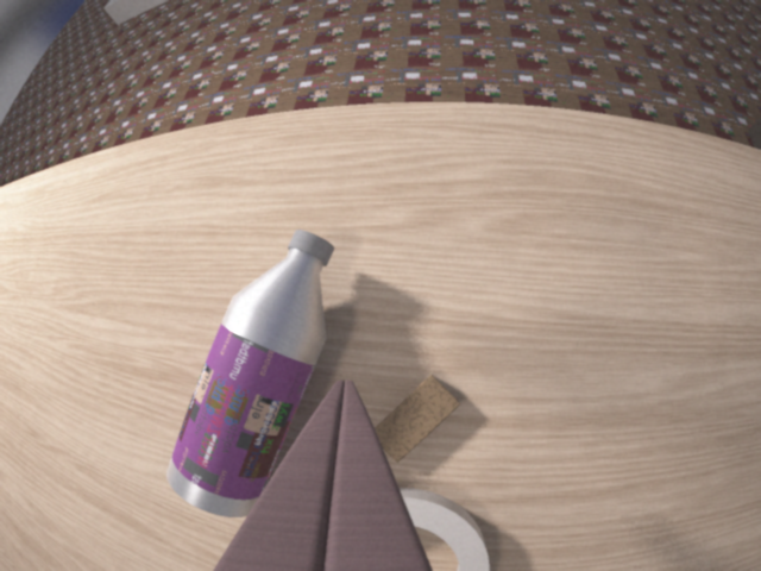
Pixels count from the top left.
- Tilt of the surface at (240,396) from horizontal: 22°
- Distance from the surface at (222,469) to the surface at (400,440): 11.4 centimetres
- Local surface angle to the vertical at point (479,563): 90°
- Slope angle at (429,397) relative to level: 0°
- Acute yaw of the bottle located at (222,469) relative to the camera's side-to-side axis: 67°
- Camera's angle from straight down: 18°
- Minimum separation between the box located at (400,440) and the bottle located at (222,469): 5.0 centimetres
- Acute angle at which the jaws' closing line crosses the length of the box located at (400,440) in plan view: 43°
